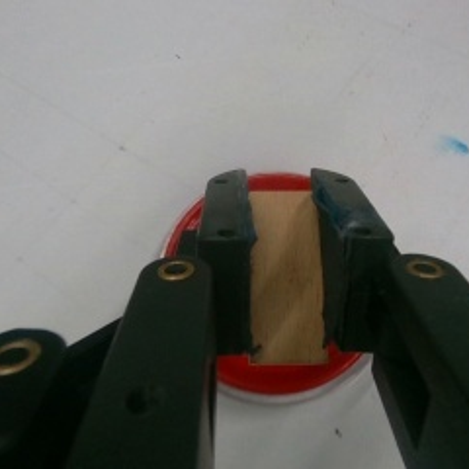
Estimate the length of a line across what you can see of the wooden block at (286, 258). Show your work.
Real size ≈ 3.9 cm
Edges: (284, 193), (290, 363)
Size in pixels = √((290 − 284)² + (363 − 193)²) = 170 px
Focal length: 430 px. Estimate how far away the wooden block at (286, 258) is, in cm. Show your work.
Depth = focal length × real size / size in pixels = 430 × 3.9 / 170 = 9.9 cm
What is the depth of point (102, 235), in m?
0.17
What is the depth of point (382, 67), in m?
0.19
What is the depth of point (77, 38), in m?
0.21
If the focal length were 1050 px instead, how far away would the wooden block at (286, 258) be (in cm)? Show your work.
Depth = focal length × real size / size in pixels = 1050 × 3.9 / 170 = 24.1 cm
